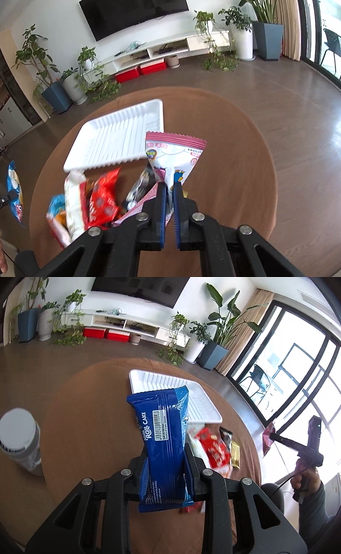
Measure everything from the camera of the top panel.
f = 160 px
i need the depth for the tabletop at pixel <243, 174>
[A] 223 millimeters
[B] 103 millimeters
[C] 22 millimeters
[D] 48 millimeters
A
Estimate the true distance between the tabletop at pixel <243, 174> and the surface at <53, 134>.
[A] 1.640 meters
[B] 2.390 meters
B
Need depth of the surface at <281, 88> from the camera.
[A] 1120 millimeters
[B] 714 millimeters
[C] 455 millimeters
A
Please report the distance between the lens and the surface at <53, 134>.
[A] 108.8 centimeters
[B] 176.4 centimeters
B
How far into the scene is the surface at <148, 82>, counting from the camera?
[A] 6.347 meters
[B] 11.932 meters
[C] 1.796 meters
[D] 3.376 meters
C
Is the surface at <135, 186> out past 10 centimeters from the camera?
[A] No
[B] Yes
B
